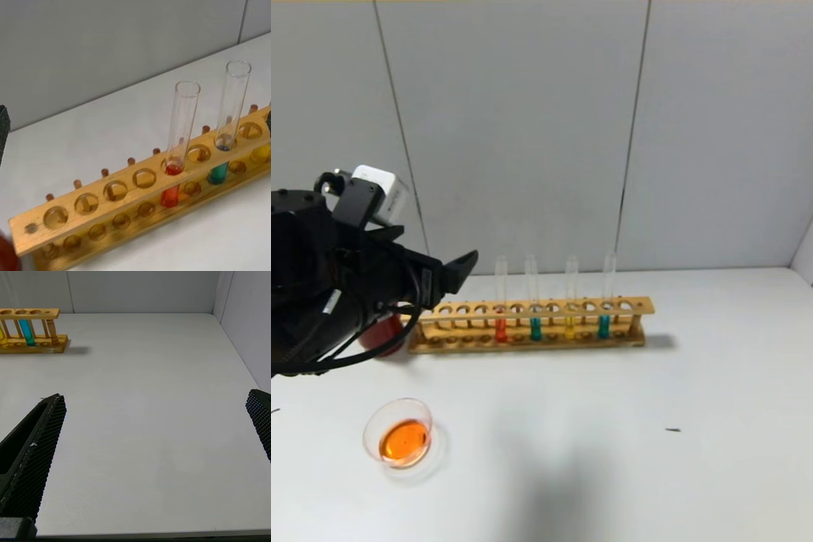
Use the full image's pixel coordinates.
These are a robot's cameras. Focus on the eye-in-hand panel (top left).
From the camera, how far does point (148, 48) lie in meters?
0.47

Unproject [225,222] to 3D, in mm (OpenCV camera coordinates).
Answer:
(98, 95, 375)

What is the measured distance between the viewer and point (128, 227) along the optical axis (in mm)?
364

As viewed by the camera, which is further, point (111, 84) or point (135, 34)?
point (111, 84)

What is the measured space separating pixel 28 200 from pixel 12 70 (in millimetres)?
161

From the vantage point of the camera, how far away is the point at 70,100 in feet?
1.57

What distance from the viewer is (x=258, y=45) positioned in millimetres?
541

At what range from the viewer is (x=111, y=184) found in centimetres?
31.6

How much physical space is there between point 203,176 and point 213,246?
3.01 inches

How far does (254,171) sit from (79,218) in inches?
8.42

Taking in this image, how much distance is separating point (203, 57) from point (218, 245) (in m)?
0.30

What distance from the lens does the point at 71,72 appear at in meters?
0.44

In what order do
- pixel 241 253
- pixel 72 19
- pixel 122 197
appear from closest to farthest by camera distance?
pixel 122 197 < pixel 241 253 < pixel 72 19

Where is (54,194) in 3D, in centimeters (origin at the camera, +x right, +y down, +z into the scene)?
(-10.0, 7.3, 40.8)

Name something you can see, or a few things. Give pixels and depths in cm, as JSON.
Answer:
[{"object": "wooden rack", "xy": [145, 195], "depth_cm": 30.7}]

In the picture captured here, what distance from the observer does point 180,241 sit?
36.5 centimetres

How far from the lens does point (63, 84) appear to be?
0.45 m

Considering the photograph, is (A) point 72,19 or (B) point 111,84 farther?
(B) point 111,84
